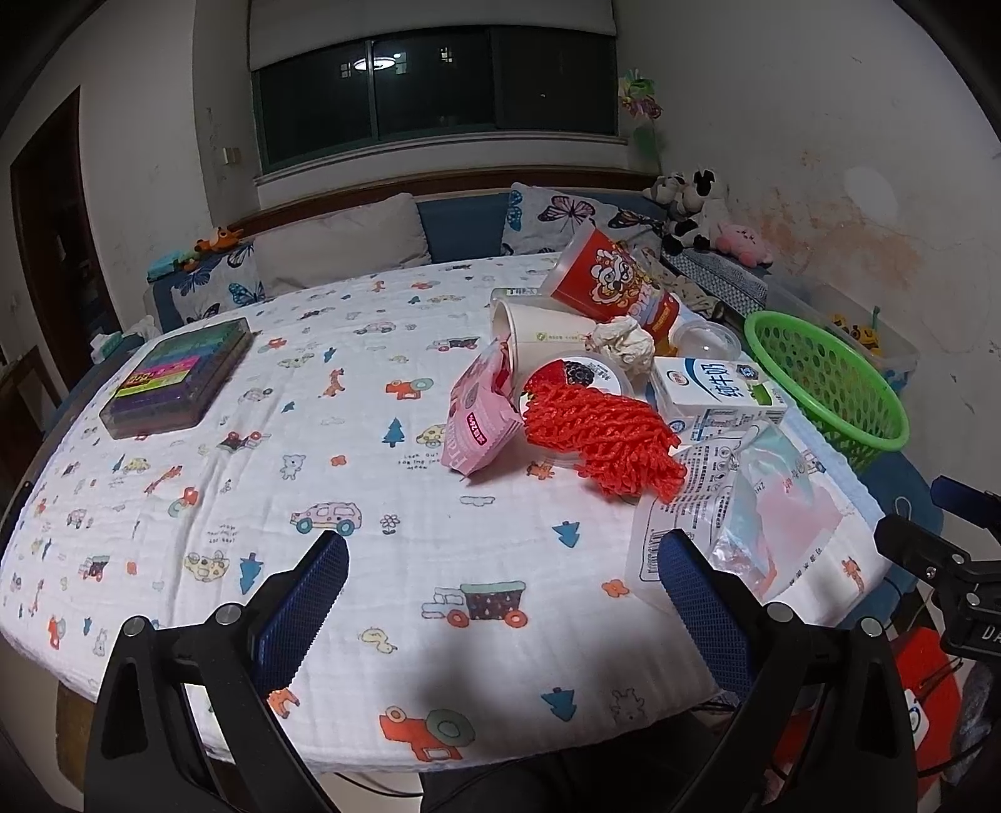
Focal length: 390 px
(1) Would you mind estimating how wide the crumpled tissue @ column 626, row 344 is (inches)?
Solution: 2.0 in
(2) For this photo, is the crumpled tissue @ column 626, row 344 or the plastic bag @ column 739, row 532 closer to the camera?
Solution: The plastic bag
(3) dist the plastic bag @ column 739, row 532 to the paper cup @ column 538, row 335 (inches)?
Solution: 8.2 in
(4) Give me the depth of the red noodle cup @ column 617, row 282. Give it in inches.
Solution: 11.4 in
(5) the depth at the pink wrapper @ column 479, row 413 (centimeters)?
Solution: 23.7 cm
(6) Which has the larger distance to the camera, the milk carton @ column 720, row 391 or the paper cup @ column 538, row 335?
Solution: The paper cup
